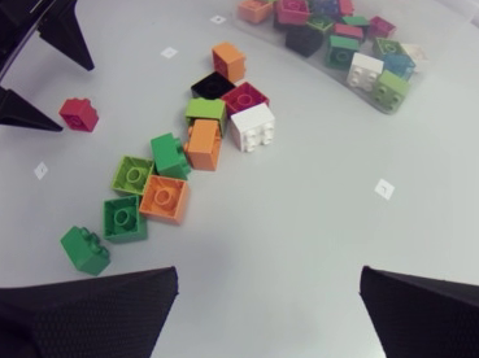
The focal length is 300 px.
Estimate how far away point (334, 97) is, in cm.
28.7
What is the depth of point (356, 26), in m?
0.217
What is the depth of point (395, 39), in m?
0.200
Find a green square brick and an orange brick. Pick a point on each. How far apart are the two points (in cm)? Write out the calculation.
Green square brick: at (135, 167), depth: about 22.4 cm
Orange brick: at (201, 148), depth: about 22.2 cm
Difference in the image plane: about 6.0 cm
Depth difference = 22.4 - 22.2 = 0.2 cm
Distance = sqrt(difference in the image plane^2 + depth difference^2) = sqrt(6.0^2 + 0.2^2) = 6.0 cm
